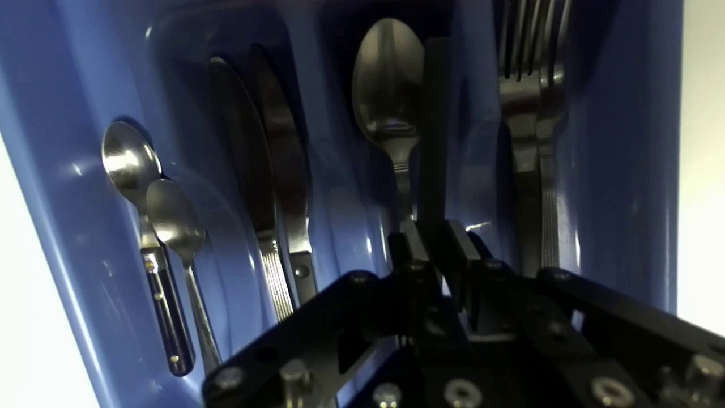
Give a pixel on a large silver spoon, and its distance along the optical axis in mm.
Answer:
(389, 80), 172 mm

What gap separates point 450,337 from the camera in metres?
0.086

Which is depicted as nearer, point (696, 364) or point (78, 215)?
point (696, 364)

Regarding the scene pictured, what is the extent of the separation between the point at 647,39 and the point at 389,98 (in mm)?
100

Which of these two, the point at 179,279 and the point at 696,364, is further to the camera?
the point at 179,279

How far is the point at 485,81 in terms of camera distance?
156 mm

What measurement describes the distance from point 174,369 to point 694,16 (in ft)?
1.080

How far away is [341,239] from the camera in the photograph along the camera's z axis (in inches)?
8.18

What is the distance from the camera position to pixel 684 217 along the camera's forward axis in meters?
0.199

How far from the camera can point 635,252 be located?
0.176m

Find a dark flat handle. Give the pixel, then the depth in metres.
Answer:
[435, 125], 0.160 metres

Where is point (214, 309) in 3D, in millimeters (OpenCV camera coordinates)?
(-84, 63, 231)

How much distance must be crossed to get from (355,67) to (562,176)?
0.117 meters

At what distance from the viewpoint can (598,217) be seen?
19.5cm

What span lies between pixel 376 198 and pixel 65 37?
17.5 cm

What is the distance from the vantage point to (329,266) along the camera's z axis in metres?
0.213

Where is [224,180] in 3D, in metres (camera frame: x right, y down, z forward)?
(-0.070, -0.012, 0.206)

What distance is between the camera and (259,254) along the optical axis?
218 mm

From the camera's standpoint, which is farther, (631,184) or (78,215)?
(78,215)
